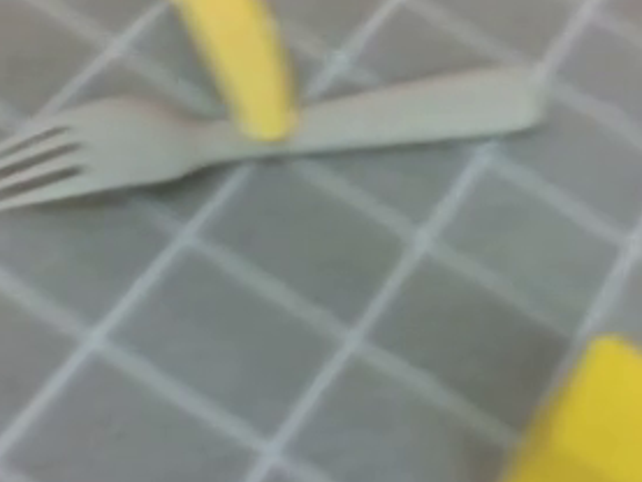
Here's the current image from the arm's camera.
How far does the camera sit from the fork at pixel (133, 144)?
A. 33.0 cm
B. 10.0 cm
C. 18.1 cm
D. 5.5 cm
A
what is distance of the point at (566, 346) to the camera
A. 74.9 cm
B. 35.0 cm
B
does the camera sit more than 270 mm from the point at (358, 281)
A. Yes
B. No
A
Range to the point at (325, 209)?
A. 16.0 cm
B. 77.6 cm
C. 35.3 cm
C
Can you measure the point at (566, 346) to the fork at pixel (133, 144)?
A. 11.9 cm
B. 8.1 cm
A
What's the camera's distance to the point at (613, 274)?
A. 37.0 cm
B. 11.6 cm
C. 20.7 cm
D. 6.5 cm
A
